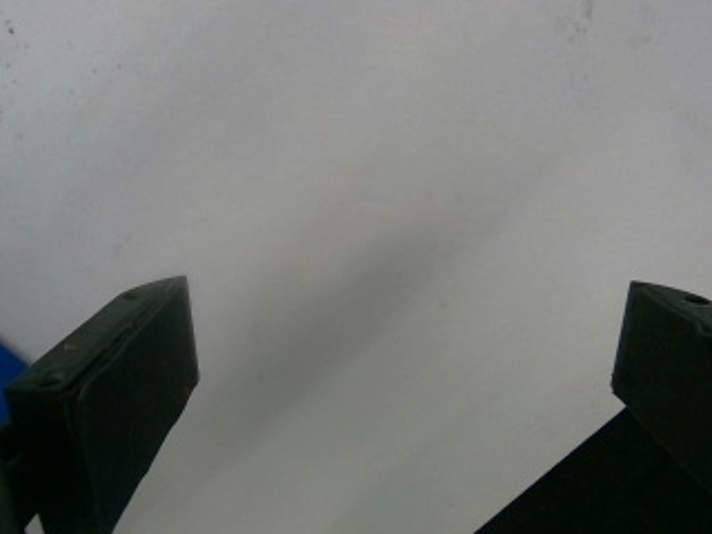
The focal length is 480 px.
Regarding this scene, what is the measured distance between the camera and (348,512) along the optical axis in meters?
0.181

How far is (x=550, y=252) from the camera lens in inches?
6.51

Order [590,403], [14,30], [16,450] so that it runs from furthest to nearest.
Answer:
[590,403]
[14,30]
[16,450]

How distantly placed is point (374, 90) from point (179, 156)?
66 mm

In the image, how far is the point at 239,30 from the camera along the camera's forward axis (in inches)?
5.78

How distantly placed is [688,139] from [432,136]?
86mm

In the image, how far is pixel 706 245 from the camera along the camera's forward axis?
16.8 centimetres

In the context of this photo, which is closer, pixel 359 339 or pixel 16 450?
pixel 16 450

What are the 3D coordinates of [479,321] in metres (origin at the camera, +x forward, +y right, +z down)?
(0.169, 0.043, 0.019)

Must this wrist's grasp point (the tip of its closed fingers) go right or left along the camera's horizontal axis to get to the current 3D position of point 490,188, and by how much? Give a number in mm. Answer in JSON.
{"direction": "right", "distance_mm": 35}

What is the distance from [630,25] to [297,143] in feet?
0.368

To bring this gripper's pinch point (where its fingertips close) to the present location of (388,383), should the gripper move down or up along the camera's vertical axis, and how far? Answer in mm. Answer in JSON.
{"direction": "down", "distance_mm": 34}

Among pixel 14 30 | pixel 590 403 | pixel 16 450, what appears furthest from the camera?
pixel 590 403

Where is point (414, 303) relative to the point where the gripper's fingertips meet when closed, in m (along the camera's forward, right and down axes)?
(0.053, 0.011, 0.005)

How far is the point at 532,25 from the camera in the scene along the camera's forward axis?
15.1 cm

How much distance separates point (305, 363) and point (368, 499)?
59 millimetres

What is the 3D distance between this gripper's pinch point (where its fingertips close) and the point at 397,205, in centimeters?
5.4

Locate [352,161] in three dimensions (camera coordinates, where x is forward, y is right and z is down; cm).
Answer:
(15.6, -0.1, -3.4)

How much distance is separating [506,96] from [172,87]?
0.105 m

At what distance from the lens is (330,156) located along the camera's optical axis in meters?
0.155

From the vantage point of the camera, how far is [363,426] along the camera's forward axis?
175 millimetres

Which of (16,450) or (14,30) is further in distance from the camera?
(14,30)

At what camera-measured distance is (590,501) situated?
18.6 centimetres

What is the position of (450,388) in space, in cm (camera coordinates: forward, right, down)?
(17.3, 3.4, 4.4)

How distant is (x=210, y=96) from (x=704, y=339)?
14.0cm

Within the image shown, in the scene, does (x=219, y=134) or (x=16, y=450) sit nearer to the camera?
(x=16, y=450)

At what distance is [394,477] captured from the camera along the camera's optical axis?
179 millimetres
